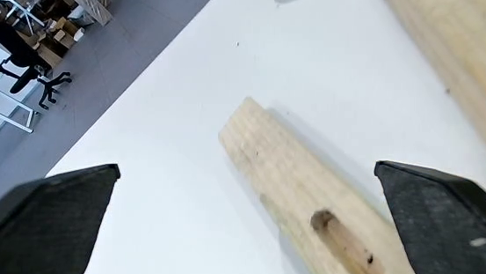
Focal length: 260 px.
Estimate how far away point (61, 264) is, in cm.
6.9
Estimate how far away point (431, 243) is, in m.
0.068
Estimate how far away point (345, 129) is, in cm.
15.2
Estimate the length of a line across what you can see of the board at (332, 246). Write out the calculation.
Real size ≈ 3.5 cm
Opposite edges: (306, 265), (378, 214)
Apparent size = √((378 − 306)² + (265 − 214)²) = 88 px
